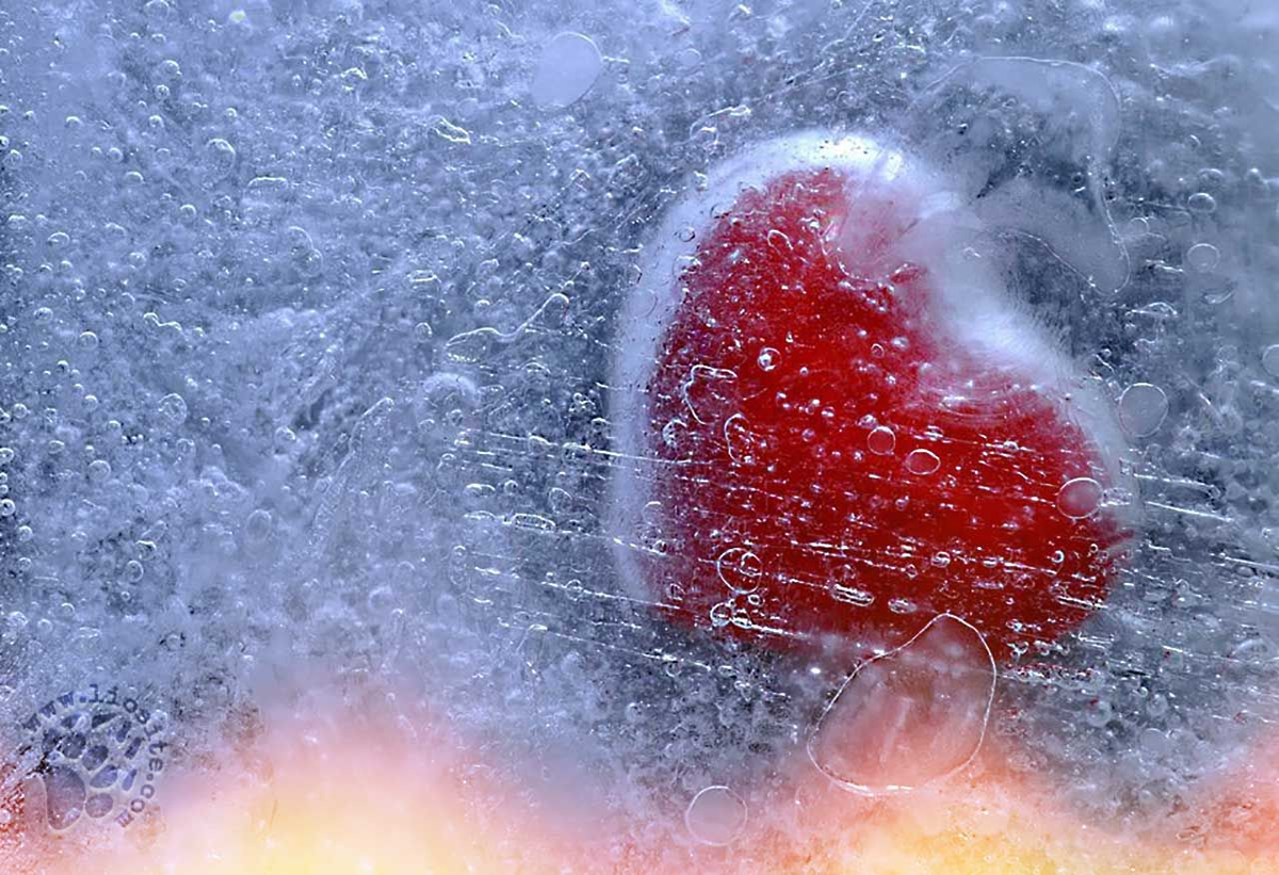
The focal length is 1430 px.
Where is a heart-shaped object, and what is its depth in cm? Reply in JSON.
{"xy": [853, 419], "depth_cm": 9.9}
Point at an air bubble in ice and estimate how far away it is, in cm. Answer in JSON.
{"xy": [908, 713], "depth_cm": 9.9}
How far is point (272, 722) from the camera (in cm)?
10.2
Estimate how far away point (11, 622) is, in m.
0.10
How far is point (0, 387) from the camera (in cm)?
10.2
